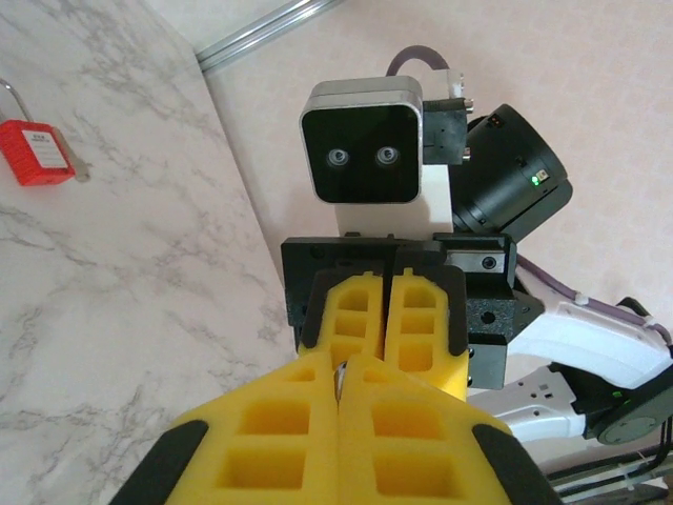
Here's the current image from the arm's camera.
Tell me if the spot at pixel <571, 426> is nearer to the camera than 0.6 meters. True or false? True.
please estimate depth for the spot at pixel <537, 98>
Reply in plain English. The depth of the spot at pixel <537, 98> is 75.9 centimeters.
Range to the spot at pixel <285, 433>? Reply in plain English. Looking through the camera, the spot at pixel <285, 433> is about 7.5 centimeters away.
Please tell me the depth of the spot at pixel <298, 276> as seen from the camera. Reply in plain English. The spot at pixel <298, 276> has a depth from the camera of 18.3 centimeters.
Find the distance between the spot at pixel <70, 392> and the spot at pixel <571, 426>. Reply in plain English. Measured point to point, the spot at pixel <70, 392> and the spot at pixel <571, 426> are 44.4 centimeters apart.
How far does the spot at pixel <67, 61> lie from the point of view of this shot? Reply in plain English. The spot at pixel <67, 61> lies at roughly 42.6 centimeters from the camera.
